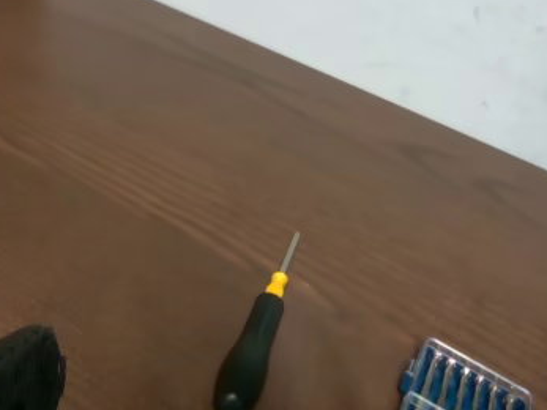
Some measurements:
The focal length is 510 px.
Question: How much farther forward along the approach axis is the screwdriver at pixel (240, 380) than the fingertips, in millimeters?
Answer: Still 111 millimeters.

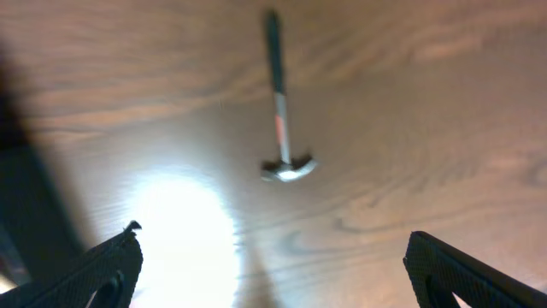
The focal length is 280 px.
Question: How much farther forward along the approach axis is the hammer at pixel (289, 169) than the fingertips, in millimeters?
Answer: Still 220 millimeters.

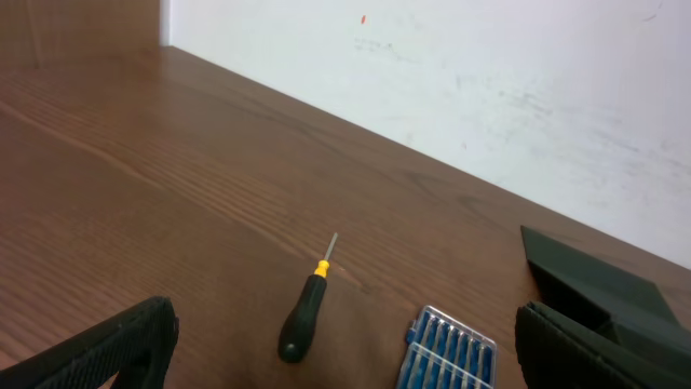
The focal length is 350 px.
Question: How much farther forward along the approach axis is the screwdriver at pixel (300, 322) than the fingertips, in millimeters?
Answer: Still 120 millimeters.

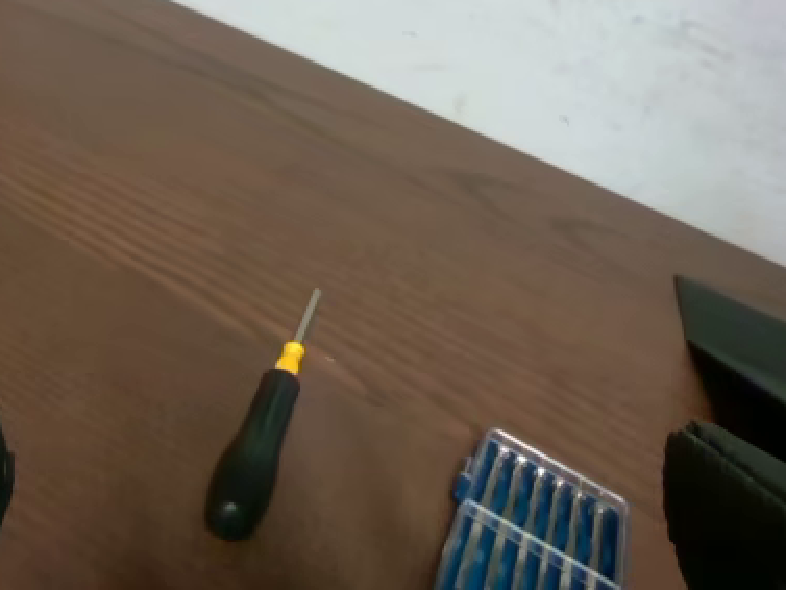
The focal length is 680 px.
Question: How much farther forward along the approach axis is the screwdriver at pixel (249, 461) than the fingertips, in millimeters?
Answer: Still 120 millimeters.

